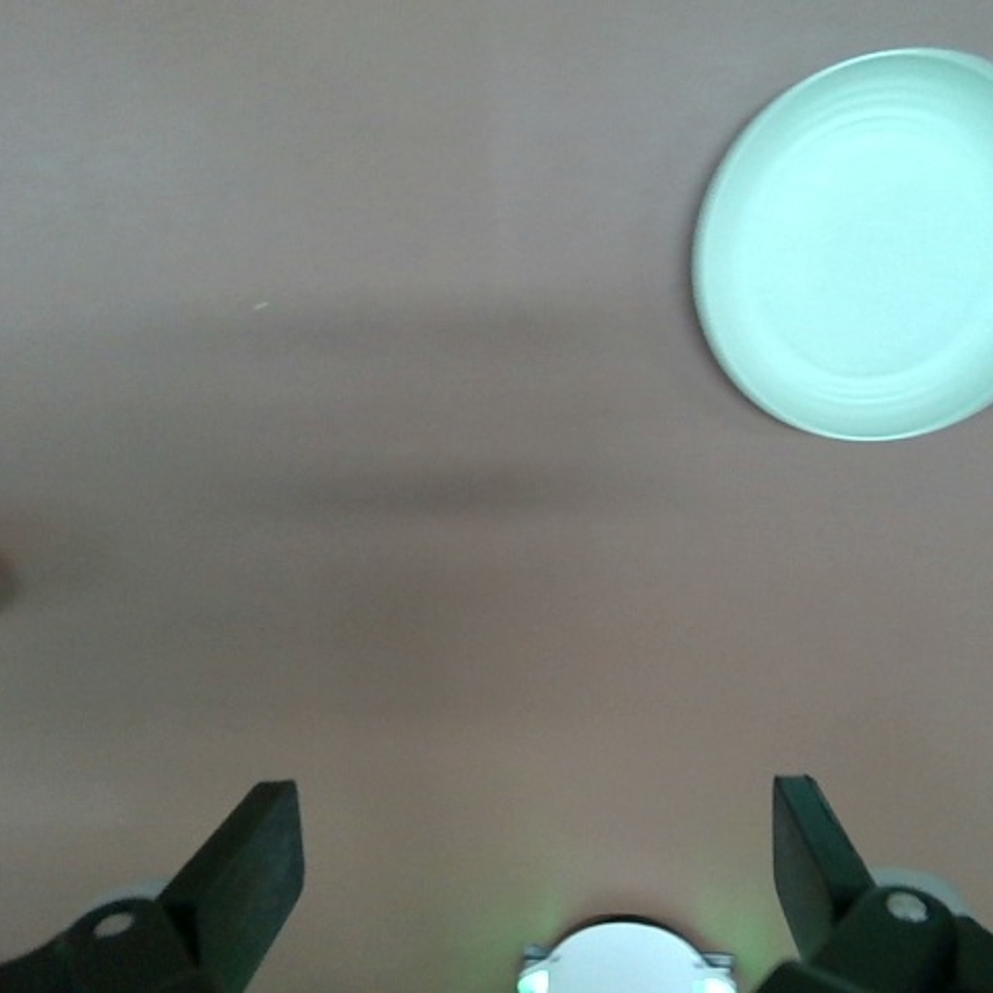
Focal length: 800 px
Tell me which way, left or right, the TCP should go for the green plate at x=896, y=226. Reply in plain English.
In this image, the green plate at x=896, y=226 sits on the gripper's right.
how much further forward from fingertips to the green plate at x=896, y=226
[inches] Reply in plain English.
The approach depth from the fingertips to the green plate at x=896, y=226 is about 13.6 in.
